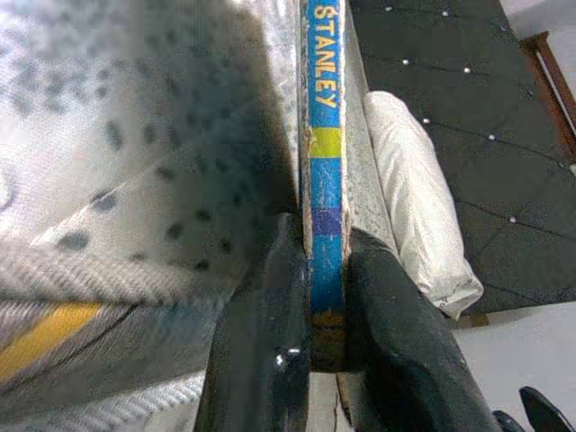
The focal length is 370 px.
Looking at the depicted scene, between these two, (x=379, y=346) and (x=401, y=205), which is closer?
(x=379, y=346)

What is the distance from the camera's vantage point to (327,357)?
0.242 feet

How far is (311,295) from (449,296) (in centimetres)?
100.0

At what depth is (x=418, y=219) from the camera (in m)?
0.893

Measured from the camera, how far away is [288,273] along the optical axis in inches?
2.69

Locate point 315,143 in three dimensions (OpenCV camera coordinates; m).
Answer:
(0.005, -0.015, 0.073)

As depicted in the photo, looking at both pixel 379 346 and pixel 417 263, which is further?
pixel 417 263

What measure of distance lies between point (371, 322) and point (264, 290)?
0.019m

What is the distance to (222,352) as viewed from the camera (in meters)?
0.060

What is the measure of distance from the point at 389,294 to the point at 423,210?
89.7 cm

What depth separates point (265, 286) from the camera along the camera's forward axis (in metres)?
0.065

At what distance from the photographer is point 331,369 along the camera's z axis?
74 mm

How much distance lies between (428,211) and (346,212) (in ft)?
2.961

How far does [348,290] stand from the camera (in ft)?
0.239

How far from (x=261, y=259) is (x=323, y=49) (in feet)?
0.149

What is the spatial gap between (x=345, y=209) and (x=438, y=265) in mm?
871

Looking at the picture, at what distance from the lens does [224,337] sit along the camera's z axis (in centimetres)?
6.2

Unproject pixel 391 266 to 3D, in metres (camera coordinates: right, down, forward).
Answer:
(0.020, 0.010, 0.071)

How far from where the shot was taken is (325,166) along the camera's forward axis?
73 millimetres

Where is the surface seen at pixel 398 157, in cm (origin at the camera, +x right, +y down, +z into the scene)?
(27.6, -15.0, 93.6)
